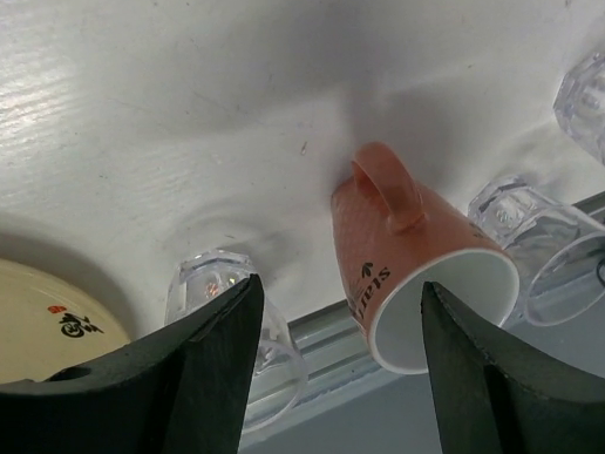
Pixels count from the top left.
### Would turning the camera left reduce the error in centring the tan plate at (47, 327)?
yes

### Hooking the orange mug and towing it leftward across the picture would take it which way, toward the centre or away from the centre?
toward the centre

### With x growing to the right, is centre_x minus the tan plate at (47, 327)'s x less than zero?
no

